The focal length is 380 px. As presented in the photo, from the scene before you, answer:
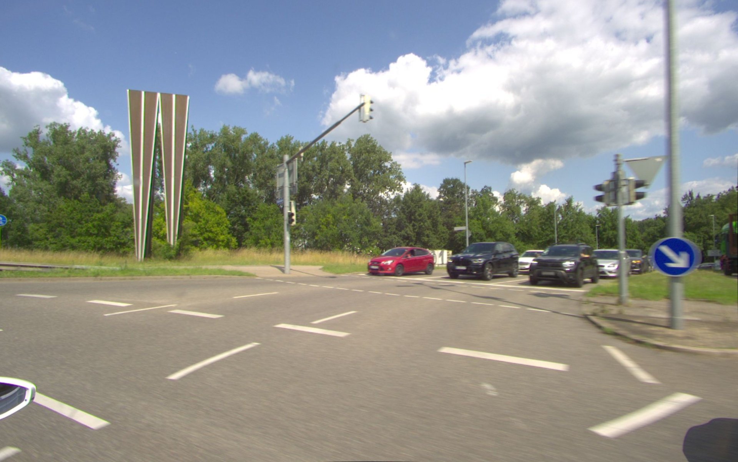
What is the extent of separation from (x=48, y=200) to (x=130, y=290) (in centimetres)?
7235

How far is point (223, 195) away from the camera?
78.0 m

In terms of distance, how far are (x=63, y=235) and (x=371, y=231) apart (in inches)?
1844

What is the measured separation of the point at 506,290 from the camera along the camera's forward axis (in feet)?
42.8

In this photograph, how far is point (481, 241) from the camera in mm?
66919

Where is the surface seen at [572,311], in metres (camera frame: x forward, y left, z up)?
(8.60, -4.63, -1.60)

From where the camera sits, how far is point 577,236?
77.0 metres

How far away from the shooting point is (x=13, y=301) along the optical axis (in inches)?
361

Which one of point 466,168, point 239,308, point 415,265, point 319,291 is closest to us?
point 239,308

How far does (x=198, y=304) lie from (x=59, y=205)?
70218 mm

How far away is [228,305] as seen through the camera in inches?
346

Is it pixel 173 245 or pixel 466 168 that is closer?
pixel 173 245

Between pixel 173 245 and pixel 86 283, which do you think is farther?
pixel 173 245

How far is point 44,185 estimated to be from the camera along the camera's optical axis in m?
62.5

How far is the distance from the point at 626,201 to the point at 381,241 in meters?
65.9

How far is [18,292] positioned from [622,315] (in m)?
15.3

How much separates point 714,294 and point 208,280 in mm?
15804

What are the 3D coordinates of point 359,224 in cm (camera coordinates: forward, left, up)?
(6577, 164, 227)

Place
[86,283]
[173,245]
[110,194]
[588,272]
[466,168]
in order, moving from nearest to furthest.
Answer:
[86,283] < [588,272] < [173,245] < [466,168] < [110,194]

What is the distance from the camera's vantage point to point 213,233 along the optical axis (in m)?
57.1

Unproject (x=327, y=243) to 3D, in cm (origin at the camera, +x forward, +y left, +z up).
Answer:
(6375, 708, -93)

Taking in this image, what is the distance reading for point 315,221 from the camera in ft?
210

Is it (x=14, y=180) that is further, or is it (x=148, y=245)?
(x=14, y=180)
